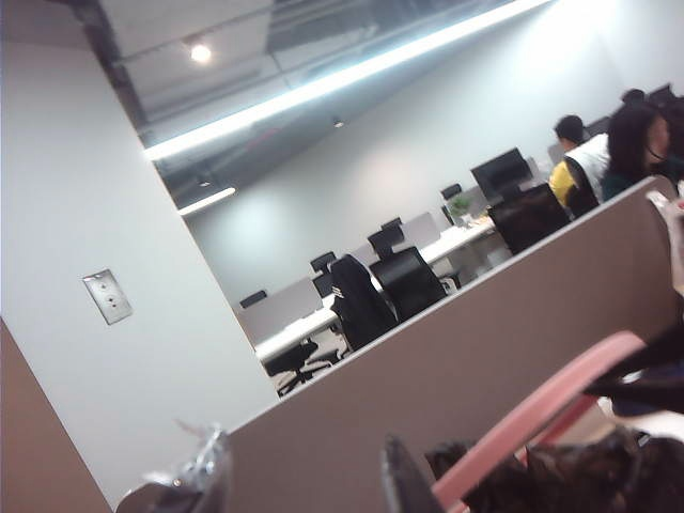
Gripper frame: the crinkled black garbage bag at (566, 482)'s up/down offset from the tool axis? 22.8 centimetres down.
What lateral offset do the fingertips have to make up to be aligned with the crinkled black garbage bag at (566, 482)? 16.1 centimetres to the right.
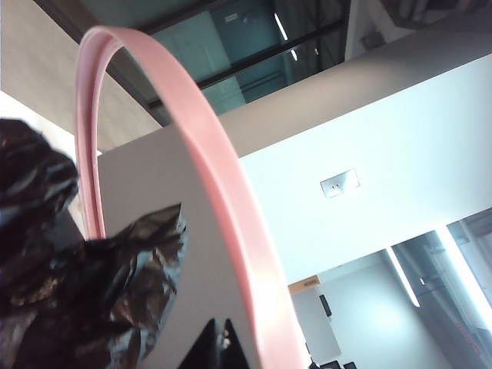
What lateral offset do the fingertips have to make up to be aligned with the black garbage bag at (70, 269)? 8.5 centimetres to the left.
